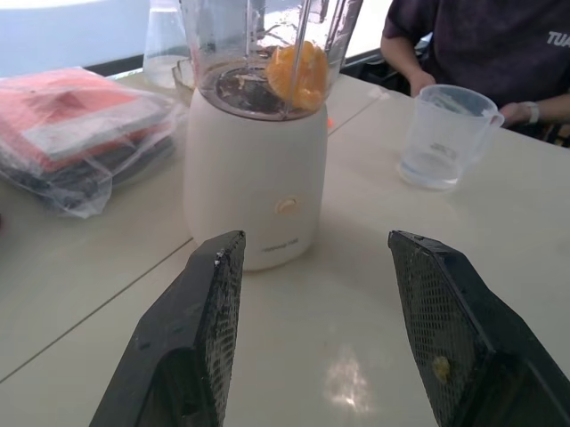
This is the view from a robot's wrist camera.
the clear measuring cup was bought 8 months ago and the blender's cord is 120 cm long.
Camera distance of pixel 313,259 (mm)?
Answer: 349
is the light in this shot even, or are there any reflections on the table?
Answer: there are shiny reflections on the tabletop, including a bright glare spot between the gripper fingers.
Is pixel 207,101 further away from the camera than the seated person seen at 473,44?
Answer: No.
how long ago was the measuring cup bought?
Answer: 8 months ago
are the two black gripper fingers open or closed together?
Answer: they're open, with a wide gap between them.
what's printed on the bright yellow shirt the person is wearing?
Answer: the shirt isn't yellow, it's dark, with some pale lettering that's partly cut off.
How far into the scene is pixel 306,173, counting from the camera (mm)?
Answer: 286
